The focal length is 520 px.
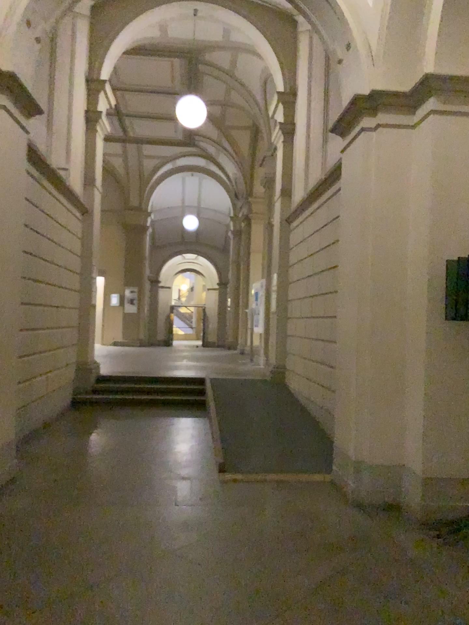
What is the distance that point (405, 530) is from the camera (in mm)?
3422

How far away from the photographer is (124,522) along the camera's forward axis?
11.0 feet

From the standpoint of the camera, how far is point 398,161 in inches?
151

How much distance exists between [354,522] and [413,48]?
342cm

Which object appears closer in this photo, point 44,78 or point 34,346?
point 44,78

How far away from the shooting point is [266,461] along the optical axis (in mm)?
4777

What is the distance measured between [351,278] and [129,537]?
2.45 metres

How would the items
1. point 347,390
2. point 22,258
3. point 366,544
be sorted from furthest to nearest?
point 22,258 → point 347,390 → point 366,544

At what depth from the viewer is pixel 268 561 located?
114 inches

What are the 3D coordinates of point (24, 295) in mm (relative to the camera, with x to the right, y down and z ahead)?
(-1804, -89, 4500)

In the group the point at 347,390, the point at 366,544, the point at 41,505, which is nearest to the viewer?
the point at 366,544

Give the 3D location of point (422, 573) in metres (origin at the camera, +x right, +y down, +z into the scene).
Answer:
(1.03, 1.46, 2.85)

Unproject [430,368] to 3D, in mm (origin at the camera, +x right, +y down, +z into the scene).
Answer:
(1342, 431, 3566)

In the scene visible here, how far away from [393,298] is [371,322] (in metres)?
0.26

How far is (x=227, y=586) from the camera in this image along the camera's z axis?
8.62 feet

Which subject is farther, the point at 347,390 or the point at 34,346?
the point at 34,346

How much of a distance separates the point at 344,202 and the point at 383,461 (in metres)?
2.04

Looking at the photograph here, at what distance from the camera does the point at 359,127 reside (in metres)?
4.16

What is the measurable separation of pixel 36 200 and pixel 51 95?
989mm

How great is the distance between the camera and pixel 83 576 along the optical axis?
8.81 ft

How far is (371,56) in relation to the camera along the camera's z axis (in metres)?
4.01

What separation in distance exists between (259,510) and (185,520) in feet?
1.78

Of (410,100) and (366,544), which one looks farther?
(410,100)
